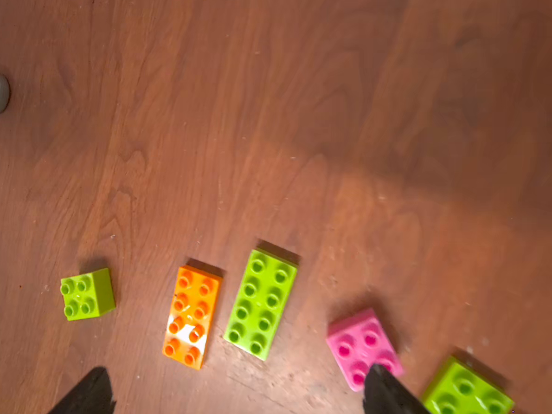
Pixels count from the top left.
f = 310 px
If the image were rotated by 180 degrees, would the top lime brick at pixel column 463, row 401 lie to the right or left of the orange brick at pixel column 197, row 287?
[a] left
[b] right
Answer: [a]
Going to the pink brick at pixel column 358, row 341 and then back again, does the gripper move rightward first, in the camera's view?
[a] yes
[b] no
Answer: [a]
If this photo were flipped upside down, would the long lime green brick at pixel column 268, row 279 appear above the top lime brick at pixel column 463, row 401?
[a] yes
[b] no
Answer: [b]
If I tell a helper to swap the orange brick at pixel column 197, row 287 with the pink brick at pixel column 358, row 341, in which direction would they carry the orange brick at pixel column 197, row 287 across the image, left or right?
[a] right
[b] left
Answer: [a]
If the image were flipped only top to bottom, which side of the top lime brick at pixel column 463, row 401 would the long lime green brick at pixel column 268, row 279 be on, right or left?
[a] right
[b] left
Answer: [b]
